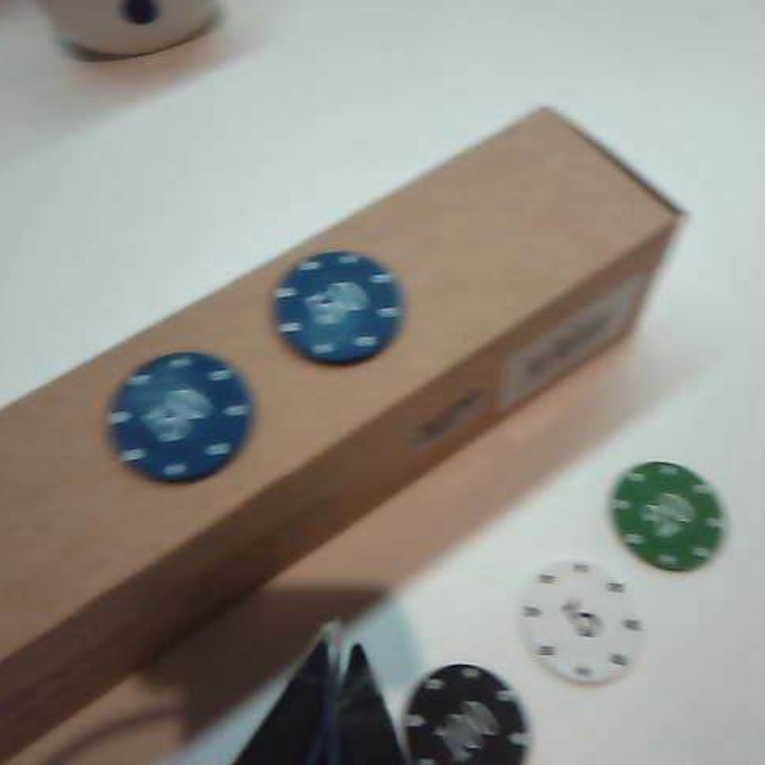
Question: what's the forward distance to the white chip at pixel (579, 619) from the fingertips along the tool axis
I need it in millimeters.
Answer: Around 108 millimeters.

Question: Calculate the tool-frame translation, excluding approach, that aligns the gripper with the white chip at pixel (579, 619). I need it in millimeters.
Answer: Right by 66 millimeters, down by 105 millimeters.

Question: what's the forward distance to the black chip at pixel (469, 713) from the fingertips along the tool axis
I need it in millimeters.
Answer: Around 85 millimeters.

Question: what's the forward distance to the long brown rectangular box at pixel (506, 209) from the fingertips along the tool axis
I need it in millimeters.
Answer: Around 167 millimeters.

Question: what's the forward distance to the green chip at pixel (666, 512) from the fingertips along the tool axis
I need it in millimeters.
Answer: Around 138 millimeters.

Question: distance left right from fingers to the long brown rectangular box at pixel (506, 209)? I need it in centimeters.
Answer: Right by 4.0 centimeters.

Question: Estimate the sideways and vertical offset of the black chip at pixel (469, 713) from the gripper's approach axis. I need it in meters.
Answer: Right by 0.028 meters, down by 0.121 meters.

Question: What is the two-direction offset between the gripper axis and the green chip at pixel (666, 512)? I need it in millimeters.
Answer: Right by 100 millimeters, down by 84 millimeters.

